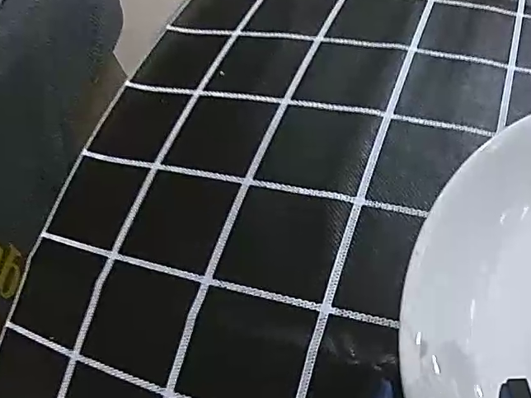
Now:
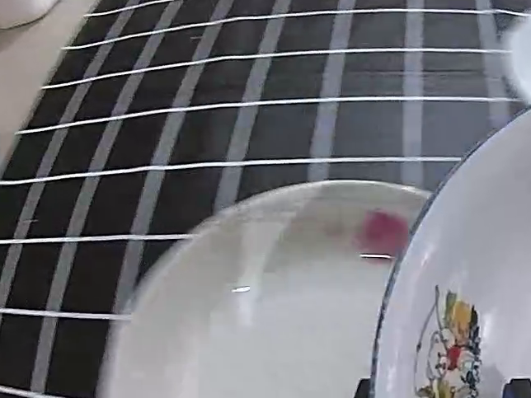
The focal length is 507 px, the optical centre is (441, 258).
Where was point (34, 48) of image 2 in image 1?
out of view
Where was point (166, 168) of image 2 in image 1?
[424, 52]
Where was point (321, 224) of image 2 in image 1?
out of view
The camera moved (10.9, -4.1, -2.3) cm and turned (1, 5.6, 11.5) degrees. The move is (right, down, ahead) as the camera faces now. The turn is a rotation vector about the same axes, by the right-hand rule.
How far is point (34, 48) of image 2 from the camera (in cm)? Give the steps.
Match in image 1: out of view, so can't triangulate
Depth: about 96.1 cm
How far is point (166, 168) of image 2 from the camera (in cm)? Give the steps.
Match in image 1: (424, 52)
Lens distortion: too large to triangulate
Depth: about 26.1 cm
